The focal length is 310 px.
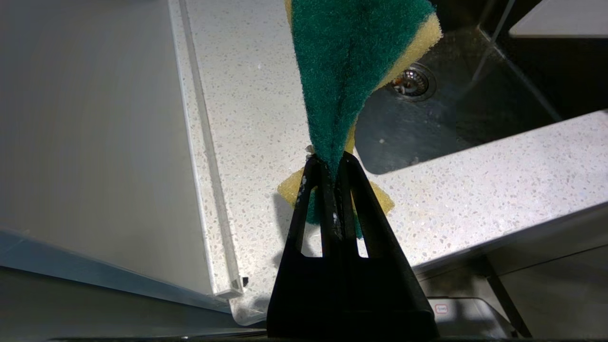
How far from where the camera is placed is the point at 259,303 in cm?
27.3

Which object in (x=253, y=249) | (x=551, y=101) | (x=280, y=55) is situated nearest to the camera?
(x=253, y=249)

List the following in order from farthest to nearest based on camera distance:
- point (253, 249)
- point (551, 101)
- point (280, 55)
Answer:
point (551, 101) → point (280, 55) → point (253, 249)

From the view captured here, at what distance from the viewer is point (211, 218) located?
0.293 metres

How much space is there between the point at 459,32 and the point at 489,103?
0.203m

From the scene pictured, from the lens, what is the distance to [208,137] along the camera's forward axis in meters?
0.350

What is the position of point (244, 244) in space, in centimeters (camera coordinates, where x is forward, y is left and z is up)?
(30.0, 5.8, -6.6)

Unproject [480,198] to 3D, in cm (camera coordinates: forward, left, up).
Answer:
(29.9, -17.1, -2.1)

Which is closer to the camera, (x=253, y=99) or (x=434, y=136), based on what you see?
(x=253, y=99)

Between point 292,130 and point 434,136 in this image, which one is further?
point 434,136

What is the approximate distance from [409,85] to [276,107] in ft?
1.160

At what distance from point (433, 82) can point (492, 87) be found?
0.398 ft

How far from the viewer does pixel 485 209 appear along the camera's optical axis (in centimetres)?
29.5

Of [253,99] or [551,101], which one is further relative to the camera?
[551,101]

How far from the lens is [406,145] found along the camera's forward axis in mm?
546

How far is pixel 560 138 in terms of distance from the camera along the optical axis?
0.329 m

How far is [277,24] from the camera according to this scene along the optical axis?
44.8 cm

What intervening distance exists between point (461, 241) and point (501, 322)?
0.694 metres

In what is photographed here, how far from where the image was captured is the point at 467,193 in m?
0.301

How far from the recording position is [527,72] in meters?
0.617

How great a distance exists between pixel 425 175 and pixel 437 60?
0.452 m

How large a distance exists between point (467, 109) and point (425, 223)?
40.0 cm

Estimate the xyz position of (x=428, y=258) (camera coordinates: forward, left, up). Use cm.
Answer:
(27.4, -11.0, -7.3)
